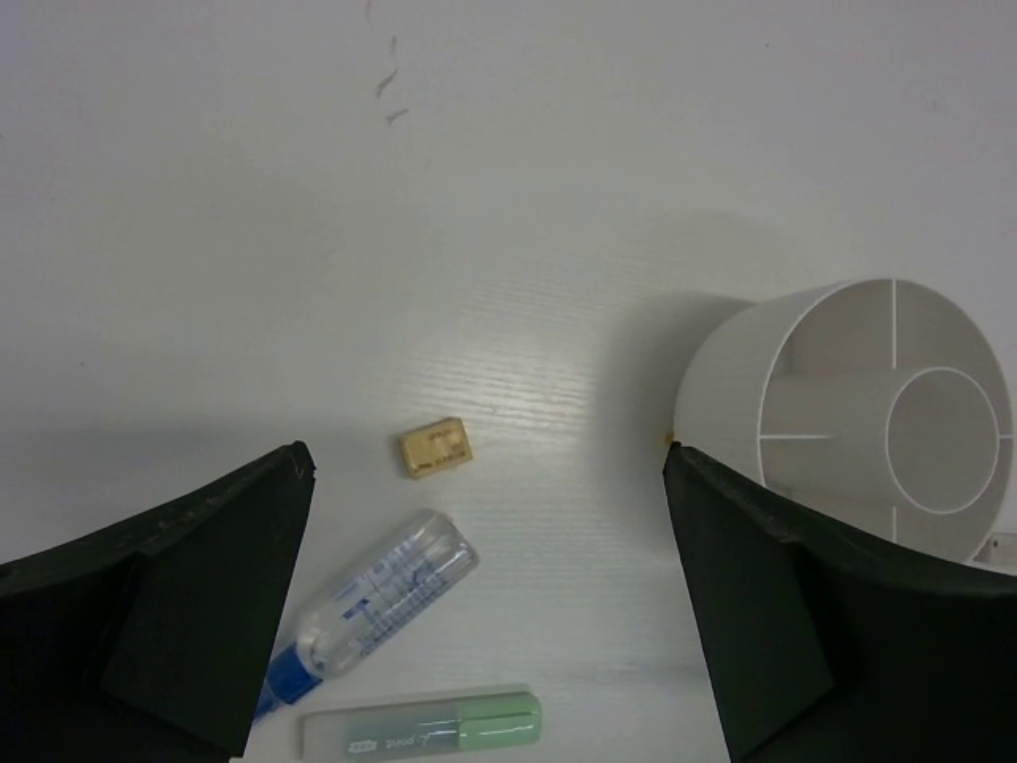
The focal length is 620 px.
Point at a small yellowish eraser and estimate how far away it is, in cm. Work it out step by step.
Location: (439, 445)
Endpoints: (403, 458), (465, 438)
Span in pixels = sqrt((465 - 403)^2 + (458 - 438)^2) = 65 px
Physical span ≈ 3.2 cm
Distance from the camera = focal length * physical span / span in pixels = 620 * 3.2 / 65 = 30.5 cm
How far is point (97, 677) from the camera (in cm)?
7.3
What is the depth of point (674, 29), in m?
0.363
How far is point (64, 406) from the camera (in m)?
0.274
